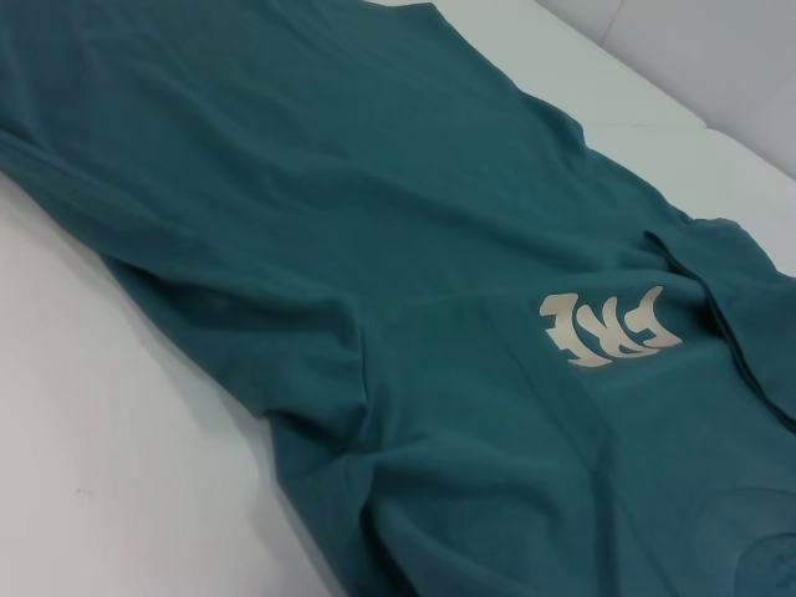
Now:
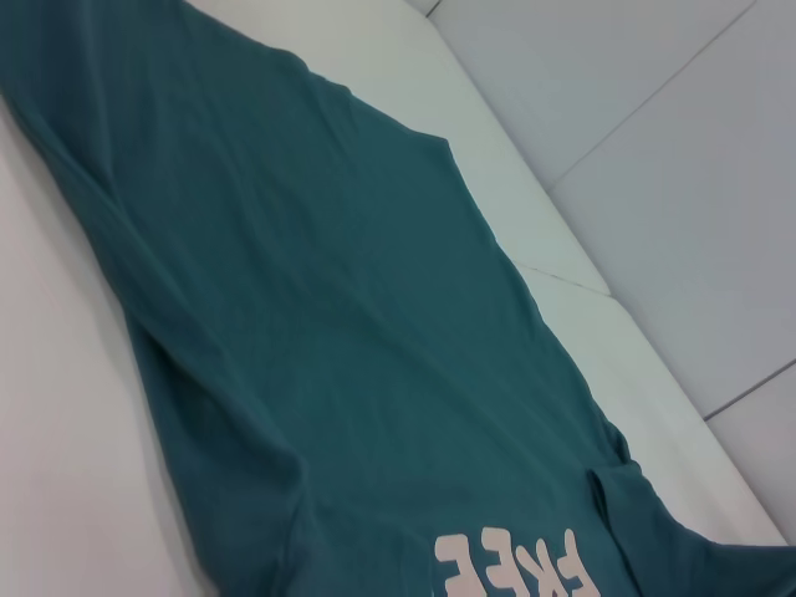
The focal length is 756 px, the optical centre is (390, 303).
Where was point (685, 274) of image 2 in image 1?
[783, 72]
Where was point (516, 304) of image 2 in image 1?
[595, 162]
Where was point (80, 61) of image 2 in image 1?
[33, 56]
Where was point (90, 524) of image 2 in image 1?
[145, 511]
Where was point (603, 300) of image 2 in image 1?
[699, 133]
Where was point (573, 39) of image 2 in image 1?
out of view
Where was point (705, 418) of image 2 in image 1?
out of view
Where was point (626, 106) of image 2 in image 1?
out of view
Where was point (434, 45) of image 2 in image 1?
out of view
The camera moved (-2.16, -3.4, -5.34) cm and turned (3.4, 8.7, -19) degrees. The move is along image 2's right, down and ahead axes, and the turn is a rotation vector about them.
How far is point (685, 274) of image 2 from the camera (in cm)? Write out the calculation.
Same point in image 1: (783, 72)
Lens distortion: small
Corrected for the turn = (783, 72) rotated by (-3.4, -8.7, 19) degrees = (686, 244)
Shift in y = 244 - 274 = -30 px
Pixels from centre = 244 - 303 = -59 px
Depth = (focal length * move down - pixels from centre * move ahead) / shift = (756 * (-3.4) - (-59) * (-5.34)) / (-30) = (-2570.4 - 315.06) / (-30) = -2885.46 / (-30) = 96.2 cm
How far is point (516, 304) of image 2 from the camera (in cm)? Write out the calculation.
Same point in image 1: (595, 162)
Lens distortion: small
Corrected for the turn = (595, 162) rotated by (-3.4, -8.7, 19) degrees = (503, 264)
Shift in y = 264 - 304 = -40 px
Pixels from centre = 264 - 303 = -39 px
Depth = (focal length * move down - pixels from centre * move ahead) / shift = (756 * (-3.4) - (-39) * (-5.34)) / (-40) = (-2570.4 - 208.26) / (-40) = -2778.66 / (-40) = 69.5 cm
